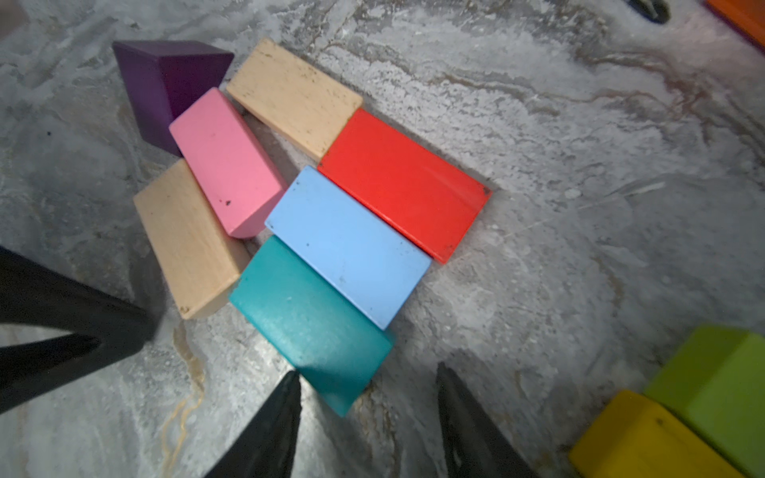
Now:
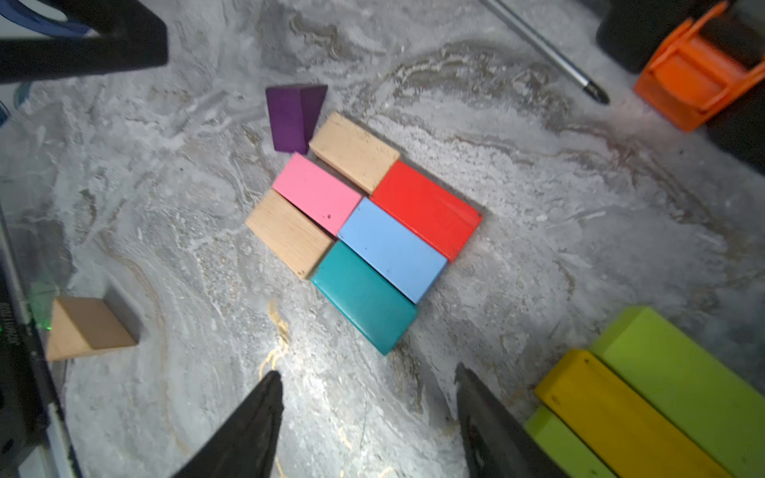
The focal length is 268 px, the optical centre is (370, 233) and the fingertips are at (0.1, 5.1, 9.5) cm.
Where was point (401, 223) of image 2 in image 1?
[365, 206]
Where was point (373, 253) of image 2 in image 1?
[320, 253]
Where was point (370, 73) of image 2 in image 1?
out of view
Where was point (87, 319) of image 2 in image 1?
out of view
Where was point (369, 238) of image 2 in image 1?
[315, 230]
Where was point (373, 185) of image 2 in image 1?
[323, 147]
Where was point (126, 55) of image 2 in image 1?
out of view
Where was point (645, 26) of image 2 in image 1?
out of view
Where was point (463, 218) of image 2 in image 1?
[461, 196]
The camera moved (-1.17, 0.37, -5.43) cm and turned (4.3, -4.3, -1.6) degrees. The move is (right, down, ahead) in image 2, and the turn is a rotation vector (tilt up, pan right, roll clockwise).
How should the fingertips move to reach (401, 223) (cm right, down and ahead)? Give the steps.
In image 1: (365, 206)
Lens distortion: small
Without the rotation = (365, 206) rotated by (-4.3, 4.3, 1.6) degrees = (386, 226)
Disparity in x = 386 - 401 = -15 px
Pixels from centre = 386 - 370 = 16 px
Depth = (focal length * move right - pixels from centre * move ahead) / disparity = (268 * (-1.17) - 16 * (-5.43)) / (-15) = (-313.56 - (-86.88)) / (-15) = -226.68 / (-15) = 15.1 cm
Right of the camera = (x - centre x) * depth / focal length = (401 - 370) * 15.1 / 268 = 1.7 cm
Down from the camera = (y - centre y) * depth / focal length = (223 - 233) * 15.1 / 268 = -0.6 cm
From the fingertips = (right, down, depth) - fingertips = (1.7, -0.6, 15.1) - (0.1, 5.1, 9.5) = (1.6, -5.7, 5.6) cm
If I closed now, would that point be between the fingertips? no
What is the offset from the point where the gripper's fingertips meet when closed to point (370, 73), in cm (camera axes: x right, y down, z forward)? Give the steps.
In image 1: out of view, so can't triangulate
Depth by eye ≈ 20.3 cm
Right of the camera ≈ 0.0 cm
Down from the camera ≈ -11.3 cm
From the fingertips = (right, down, depth) - fingertips = (0.0, -11.3, 20.3) - (0.1, 5.1, 9.5) = (-0.1, -16.4, 10.8) cm
If I closed now, would that point be between the fingertips? no
